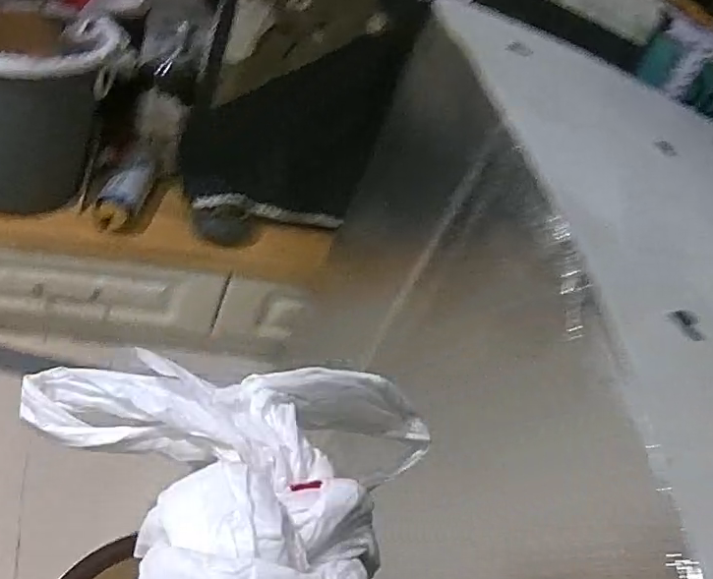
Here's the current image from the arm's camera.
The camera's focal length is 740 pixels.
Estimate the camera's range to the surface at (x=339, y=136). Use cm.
around 107.1 centimetres
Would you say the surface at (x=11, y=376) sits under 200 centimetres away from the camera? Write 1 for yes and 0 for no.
1
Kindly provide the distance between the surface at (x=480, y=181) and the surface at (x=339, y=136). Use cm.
around 49.8 centimetres
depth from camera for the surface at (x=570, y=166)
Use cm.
around 57.3 centimetres
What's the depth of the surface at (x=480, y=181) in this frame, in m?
around 0.607 metres
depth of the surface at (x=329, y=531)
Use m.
around 0.129 metres
